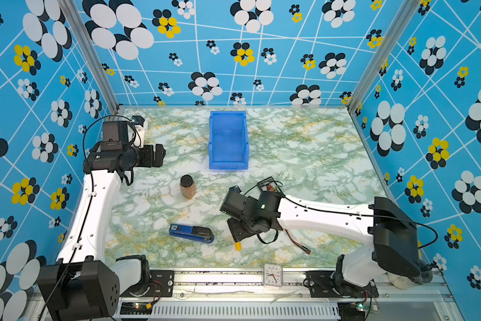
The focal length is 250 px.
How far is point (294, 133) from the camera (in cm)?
112.3
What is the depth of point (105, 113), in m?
1.20
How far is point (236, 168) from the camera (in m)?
0.97
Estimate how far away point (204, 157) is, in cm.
104.3
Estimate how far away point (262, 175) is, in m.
0.99
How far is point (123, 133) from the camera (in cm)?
61.8
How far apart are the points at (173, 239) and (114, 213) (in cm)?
24.5
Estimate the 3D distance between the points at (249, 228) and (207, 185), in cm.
33.9
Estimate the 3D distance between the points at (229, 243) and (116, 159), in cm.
50.3
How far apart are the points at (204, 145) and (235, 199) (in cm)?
48.4
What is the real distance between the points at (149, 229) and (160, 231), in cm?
4.2
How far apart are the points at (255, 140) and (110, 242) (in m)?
0.68
